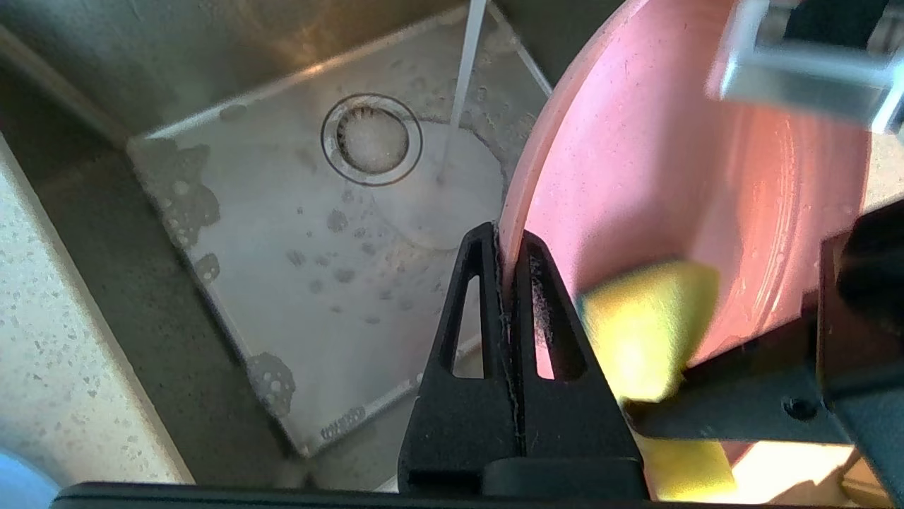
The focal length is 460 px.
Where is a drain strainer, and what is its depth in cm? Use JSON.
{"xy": [371, 140], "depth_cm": 54.3}
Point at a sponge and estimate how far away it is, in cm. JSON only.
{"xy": [660, 336], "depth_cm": 18.0}
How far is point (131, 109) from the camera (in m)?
0.445
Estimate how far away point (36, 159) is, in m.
0.299
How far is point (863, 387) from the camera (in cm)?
10.8
